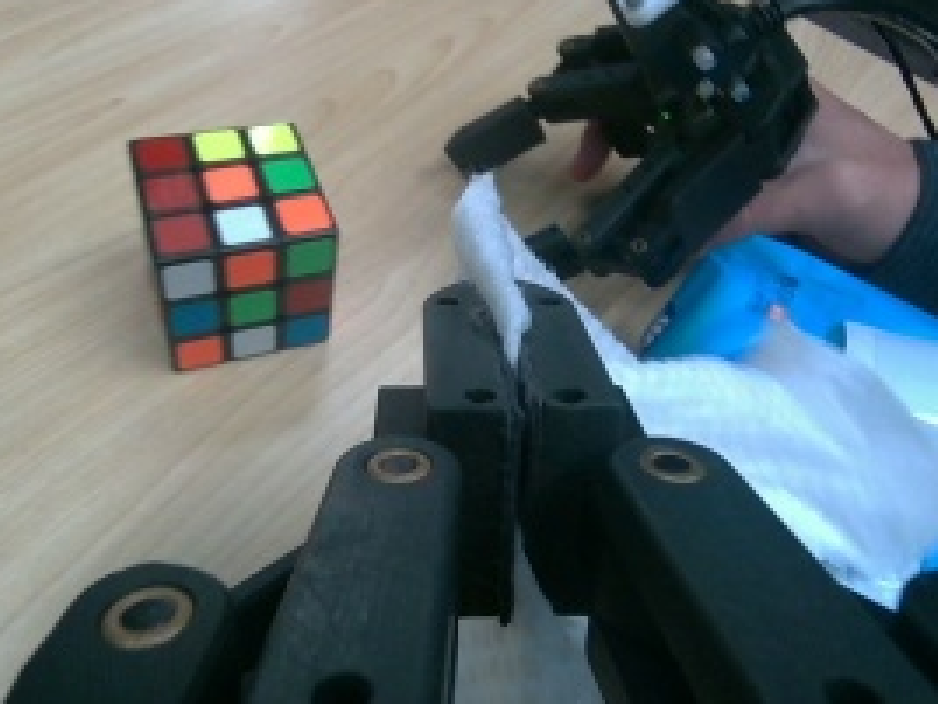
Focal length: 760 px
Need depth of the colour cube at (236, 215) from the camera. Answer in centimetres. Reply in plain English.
The range from the camera to the colour cube at (236, 215) is 23.3 cm.
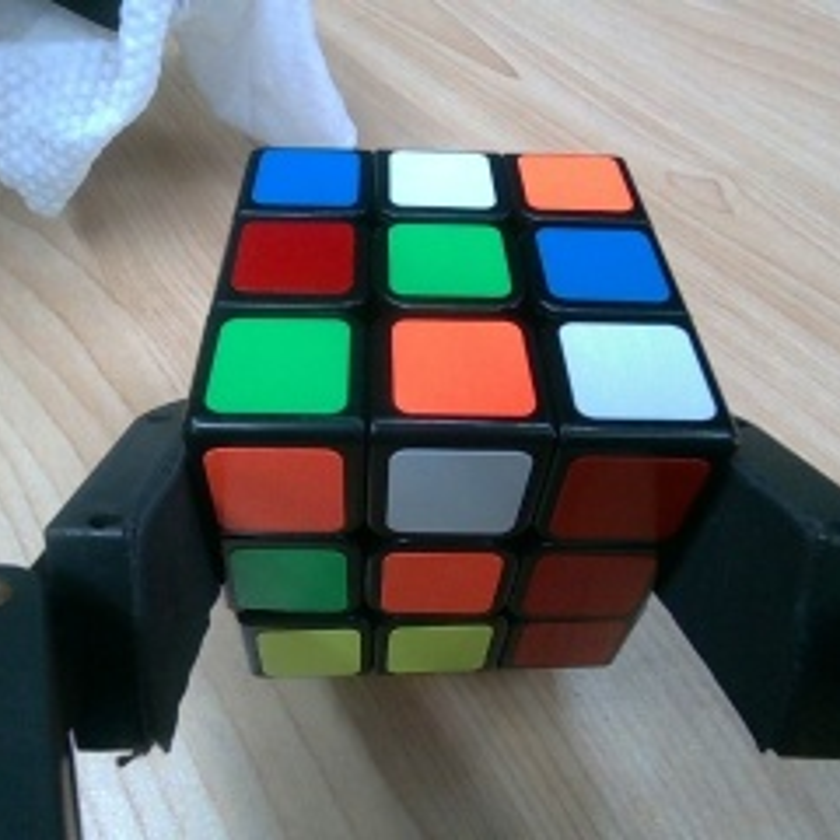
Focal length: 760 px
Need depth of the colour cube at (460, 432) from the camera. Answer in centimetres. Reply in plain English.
The range from the camera to the colour cube at (460, 432) is 6.8 cm.
